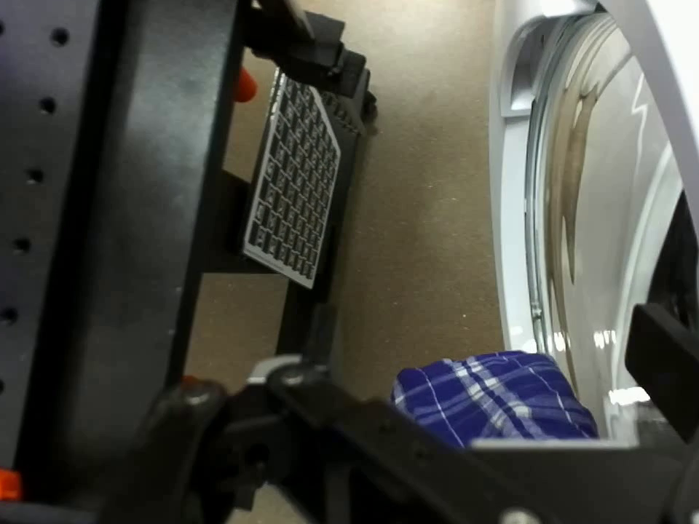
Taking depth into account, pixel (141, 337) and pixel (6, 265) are 51 mm apart.
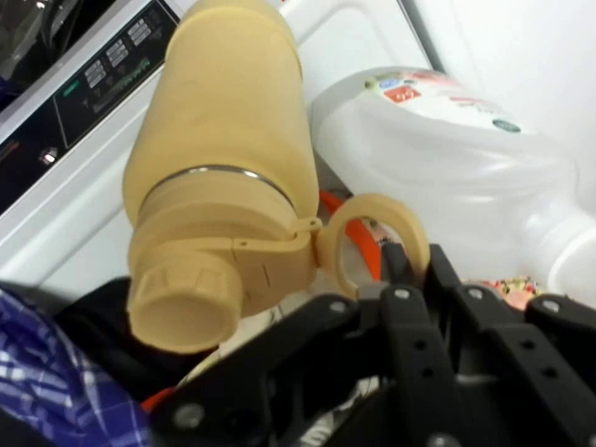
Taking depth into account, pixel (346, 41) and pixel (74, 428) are 429 mm apart.
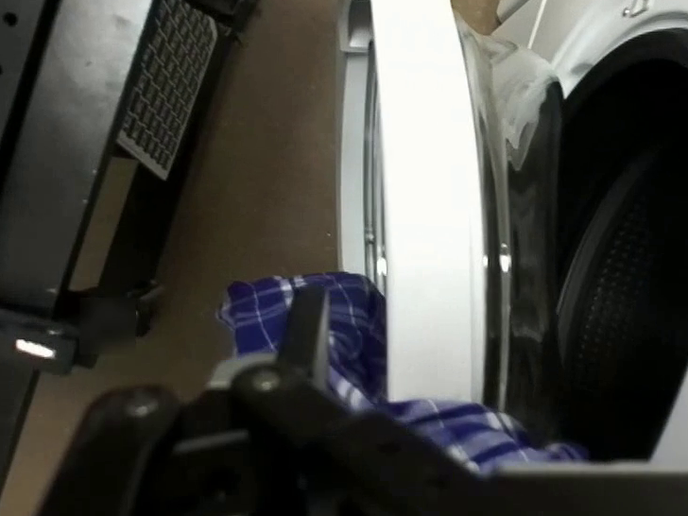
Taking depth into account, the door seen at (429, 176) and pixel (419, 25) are 80 mm apart.
